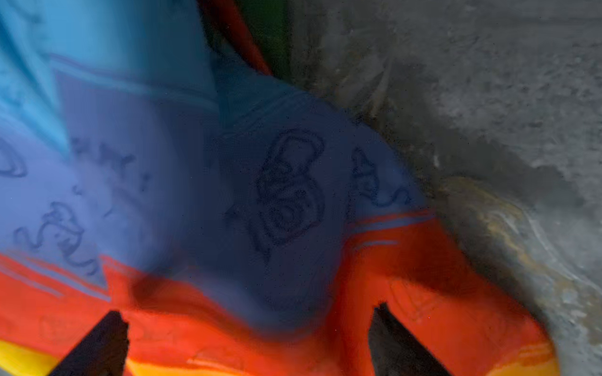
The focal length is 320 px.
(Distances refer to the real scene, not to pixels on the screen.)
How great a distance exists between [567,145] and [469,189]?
3.2 centimetres

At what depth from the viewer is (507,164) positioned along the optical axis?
13.4 centimetres

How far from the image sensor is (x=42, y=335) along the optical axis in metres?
0.113

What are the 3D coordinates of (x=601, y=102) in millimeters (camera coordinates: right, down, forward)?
(97, -28, 121)

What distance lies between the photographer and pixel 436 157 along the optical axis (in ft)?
0.455

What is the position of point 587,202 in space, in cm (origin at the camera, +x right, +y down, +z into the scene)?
(9.8, 0.3, 13.1)

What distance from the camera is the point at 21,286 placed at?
10.3 cm

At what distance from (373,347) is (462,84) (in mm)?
93

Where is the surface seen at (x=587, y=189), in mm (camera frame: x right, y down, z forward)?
(97, -1, 130)

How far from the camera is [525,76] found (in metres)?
0.123

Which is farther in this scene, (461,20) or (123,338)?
(461,20)

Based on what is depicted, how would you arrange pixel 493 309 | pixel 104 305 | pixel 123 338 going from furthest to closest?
pixel 493 309
pixel 104 305
pixel 123 338

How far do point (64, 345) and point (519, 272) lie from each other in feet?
0.581

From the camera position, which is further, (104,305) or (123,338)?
(104,305)

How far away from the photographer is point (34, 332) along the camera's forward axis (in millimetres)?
112

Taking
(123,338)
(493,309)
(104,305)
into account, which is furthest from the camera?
(493,309)

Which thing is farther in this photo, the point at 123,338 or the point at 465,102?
the point at 465,102

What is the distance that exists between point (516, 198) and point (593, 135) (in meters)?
0.029

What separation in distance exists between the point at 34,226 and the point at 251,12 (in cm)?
11.3

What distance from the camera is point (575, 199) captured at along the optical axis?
0.132 metres

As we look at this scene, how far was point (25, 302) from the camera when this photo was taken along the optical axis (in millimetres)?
106

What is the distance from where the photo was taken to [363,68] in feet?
0.442

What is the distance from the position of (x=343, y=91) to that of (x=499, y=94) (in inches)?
2.17
